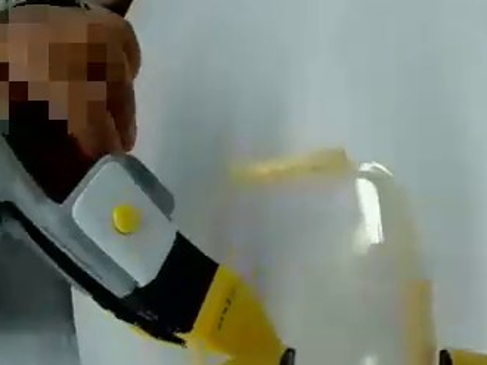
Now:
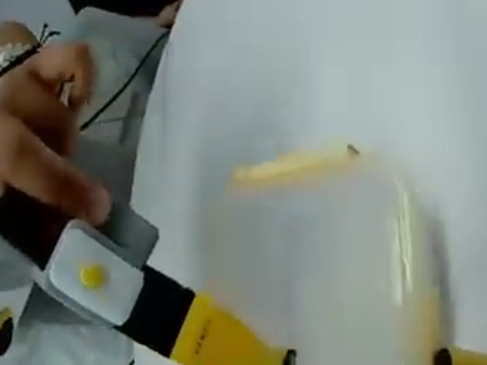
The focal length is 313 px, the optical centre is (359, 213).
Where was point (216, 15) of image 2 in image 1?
[178, 9]
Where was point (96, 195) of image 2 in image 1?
moved
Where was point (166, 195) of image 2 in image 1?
hidden
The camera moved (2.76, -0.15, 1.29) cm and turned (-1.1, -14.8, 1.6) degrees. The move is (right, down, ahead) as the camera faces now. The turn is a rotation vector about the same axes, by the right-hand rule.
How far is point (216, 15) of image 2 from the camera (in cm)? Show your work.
Same point in image 1: (178, 9)
Lens distortion: too large to triangulate
Estimated depth ≈ 30.2 cm
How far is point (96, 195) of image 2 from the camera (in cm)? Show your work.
Same point in image 1: it moved, so can't triangulate
Estimated depth ≈ 8.3 cm
